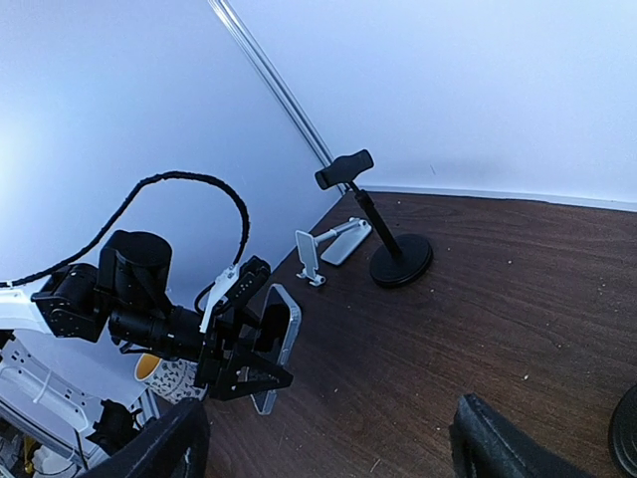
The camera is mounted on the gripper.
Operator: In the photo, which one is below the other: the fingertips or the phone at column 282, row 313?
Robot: the fingertips
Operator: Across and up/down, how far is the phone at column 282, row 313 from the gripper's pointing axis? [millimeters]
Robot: left 46 millimeters, down 125 millimeters
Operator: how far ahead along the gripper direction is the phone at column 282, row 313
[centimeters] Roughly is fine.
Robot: roughly 22 centimeters
